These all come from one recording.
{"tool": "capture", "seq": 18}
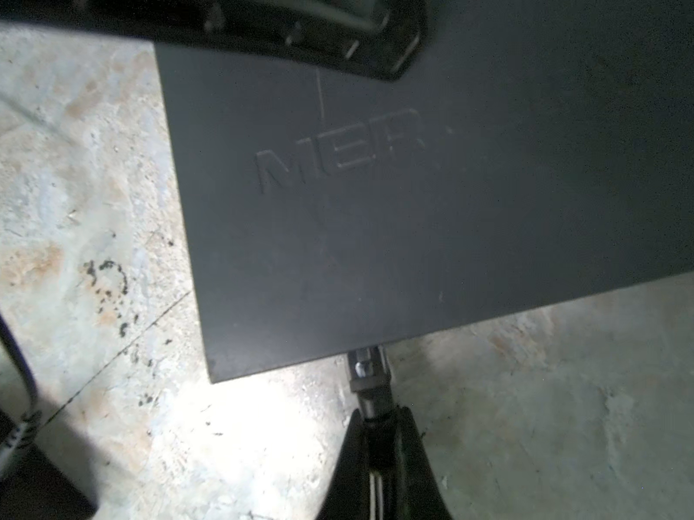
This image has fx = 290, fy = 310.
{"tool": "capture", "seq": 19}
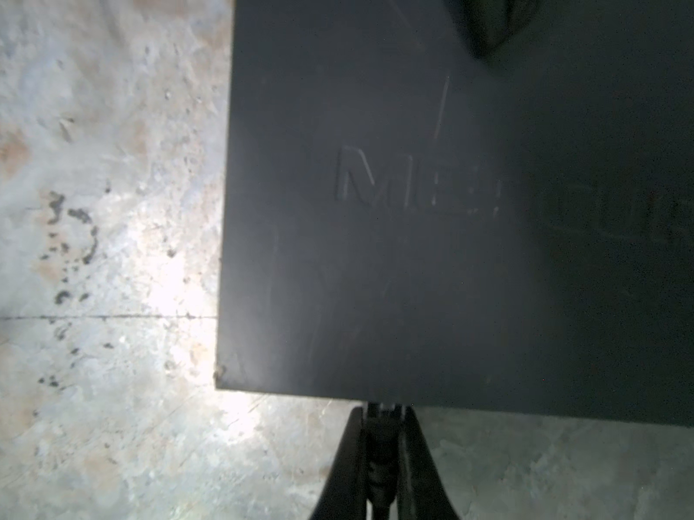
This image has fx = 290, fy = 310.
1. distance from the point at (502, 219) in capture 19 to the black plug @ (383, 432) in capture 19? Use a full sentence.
distance from the point at (502, 219) in capture 19 to the black plug @ (383, 432) in capture 19 is roughly 6 cm
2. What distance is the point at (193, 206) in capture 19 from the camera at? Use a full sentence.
The point at (193, 206) in capture 19 is at a depth of 10 cm.
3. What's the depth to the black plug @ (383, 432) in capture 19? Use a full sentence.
The camera sees the black plug @ (383, 432) in capture 19 at a depth of 8 cm.
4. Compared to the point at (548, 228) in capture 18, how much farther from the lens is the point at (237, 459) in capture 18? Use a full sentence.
From the viewpoint, the point at (237, 459) in capture 18 is farther than the point at (548, 228) in capture 18 by approximately 4 cm.
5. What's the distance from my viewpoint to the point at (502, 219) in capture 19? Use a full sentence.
The distance between the lens and the point at (502, 219) in capture 19 is 7 cm.
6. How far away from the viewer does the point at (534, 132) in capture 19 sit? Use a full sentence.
The estimated depth of the point at (534, 132) in capture 19 from the camera is 7 cm.
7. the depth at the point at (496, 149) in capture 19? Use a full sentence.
By my estimate, the point at (496, 149) in capture 19 is 7 cm from the camera.
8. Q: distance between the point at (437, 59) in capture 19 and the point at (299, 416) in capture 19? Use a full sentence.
A straight line from the point at (437, 59) in capture 19 to the point at (299, 416) in capture 19 would be 11 cm long.
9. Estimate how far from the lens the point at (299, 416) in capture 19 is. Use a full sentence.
The camera is separated from the point at (299, 416) in capture 19 by 10 cm.
